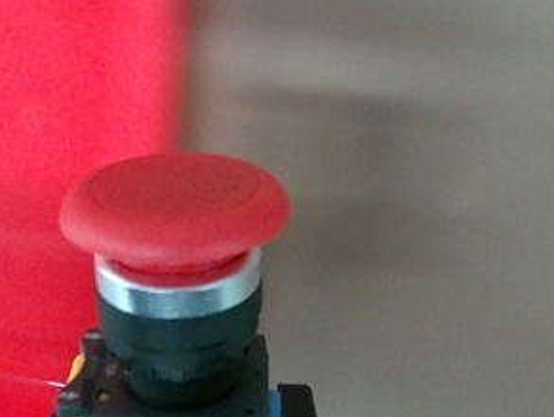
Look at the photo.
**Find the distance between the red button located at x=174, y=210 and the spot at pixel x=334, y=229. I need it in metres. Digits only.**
0.159

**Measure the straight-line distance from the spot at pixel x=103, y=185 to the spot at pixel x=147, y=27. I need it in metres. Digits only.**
0.129

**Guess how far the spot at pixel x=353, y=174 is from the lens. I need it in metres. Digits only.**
0.269

